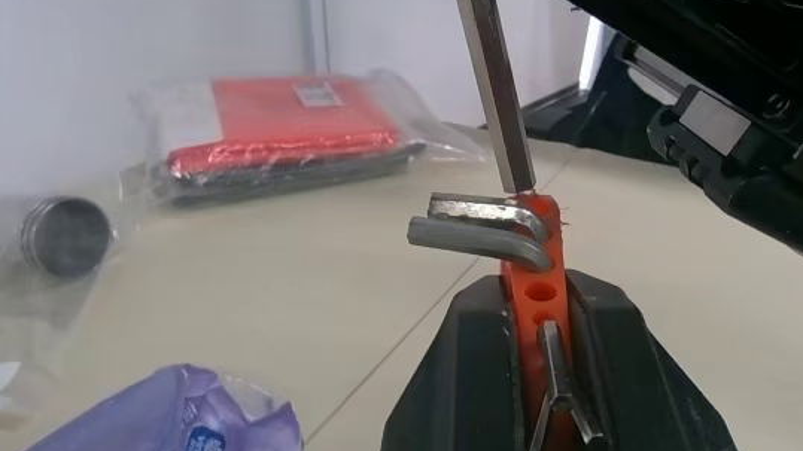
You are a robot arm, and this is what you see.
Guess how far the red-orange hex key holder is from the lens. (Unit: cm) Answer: about 7.7 centimeters
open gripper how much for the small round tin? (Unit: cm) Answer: about 6.0 centimeters
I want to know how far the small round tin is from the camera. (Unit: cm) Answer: about 42.6 centimeters
